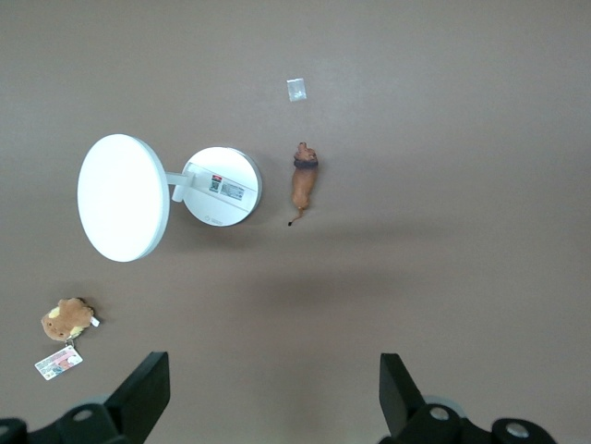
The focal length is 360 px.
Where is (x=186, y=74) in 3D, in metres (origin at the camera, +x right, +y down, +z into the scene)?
(-0.167, -0.225, 0.530)

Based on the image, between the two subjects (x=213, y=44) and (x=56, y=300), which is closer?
(x=213, y=44)

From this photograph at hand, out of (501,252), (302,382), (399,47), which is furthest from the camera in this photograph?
(302,382)

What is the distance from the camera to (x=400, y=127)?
523 mm

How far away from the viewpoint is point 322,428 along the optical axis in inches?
24.86

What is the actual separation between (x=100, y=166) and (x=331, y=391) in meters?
0.505

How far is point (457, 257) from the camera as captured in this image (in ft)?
1.819

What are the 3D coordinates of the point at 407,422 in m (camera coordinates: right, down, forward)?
(0.034, 0.061, 0.110)

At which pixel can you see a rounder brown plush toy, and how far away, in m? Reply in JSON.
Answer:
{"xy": [67, 318], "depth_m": 0.594}

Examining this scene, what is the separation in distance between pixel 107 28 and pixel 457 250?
624 millimetres

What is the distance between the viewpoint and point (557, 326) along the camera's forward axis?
1.851ft

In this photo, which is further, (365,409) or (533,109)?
(365,409)

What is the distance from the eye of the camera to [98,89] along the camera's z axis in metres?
0.544

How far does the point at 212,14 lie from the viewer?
511 millimetres

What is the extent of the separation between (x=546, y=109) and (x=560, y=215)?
157 mm

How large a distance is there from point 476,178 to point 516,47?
18.5 cm

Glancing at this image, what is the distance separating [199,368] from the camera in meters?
0.626

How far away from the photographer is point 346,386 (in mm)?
611
